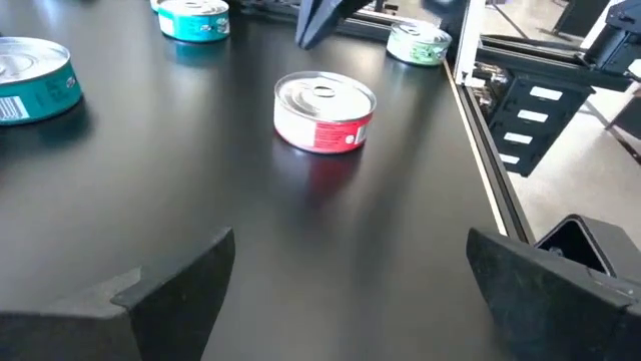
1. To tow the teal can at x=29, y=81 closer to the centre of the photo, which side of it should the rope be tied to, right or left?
Right.
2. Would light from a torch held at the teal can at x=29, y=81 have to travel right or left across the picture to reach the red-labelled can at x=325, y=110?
Right.
